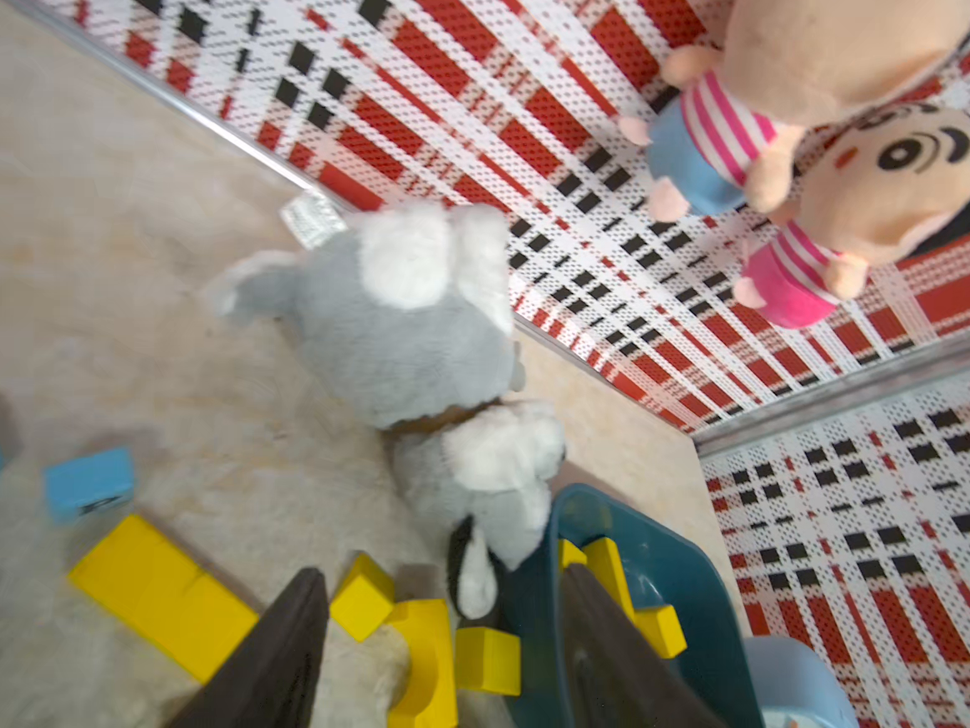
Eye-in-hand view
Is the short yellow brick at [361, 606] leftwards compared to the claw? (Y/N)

Y.

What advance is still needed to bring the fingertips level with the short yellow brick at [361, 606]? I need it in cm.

About 9.1cm.

